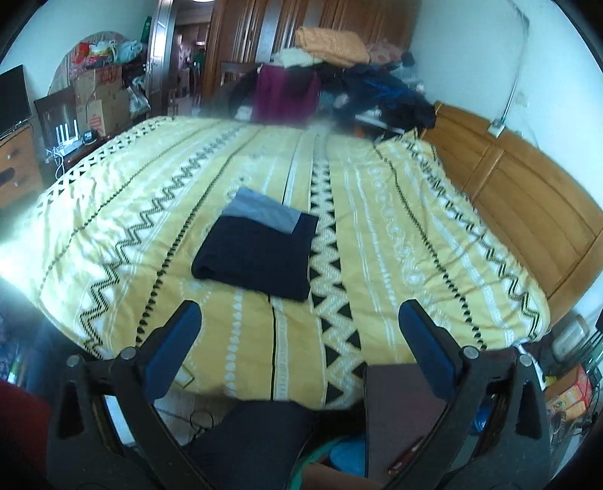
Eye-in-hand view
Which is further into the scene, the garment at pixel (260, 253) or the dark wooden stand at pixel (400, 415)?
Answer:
The garment is further away.
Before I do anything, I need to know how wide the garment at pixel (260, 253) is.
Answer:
Somewhere near 9.2 in.
